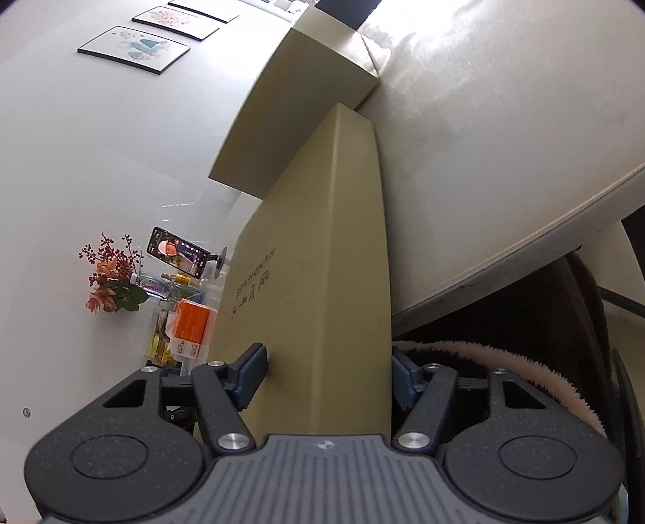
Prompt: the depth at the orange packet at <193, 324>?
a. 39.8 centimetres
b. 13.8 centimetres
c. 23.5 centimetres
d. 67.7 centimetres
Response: d

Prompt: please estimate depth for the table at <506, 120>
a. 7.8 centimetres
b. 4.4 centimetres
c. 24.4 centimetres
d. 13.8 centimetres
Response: d

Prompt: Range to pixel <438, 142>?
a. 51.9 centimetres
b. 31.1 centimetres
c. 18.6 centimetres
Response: c

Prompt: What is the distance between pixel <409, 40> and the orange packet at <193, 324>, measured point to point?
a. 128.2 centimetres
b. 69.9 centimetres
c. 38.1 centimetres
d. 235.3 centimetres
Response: b

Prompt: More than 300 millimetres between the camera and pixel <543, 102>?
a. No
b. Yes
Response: a

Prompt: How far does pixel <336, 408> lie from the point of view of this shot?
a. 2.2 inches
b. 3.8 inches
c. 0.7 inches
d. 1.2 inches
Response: b

